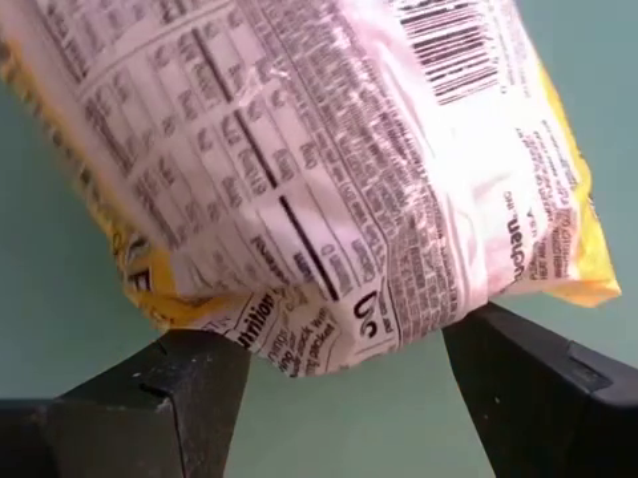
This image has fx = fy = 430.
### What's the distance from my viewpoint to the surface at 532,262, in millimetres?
It's about 83mm away.

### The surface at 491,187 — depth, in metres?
Roughly 0.075m.

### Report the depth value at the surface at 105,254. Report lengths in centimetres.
Roughly 10.5cm from the viewpoint.

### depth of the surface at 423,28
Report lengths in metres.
Around 0.071m.

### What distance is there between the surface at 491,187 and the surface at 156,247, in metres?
About 0.058m, straight-line.

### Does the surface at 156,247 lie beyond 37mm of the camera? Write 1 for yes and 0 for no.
1

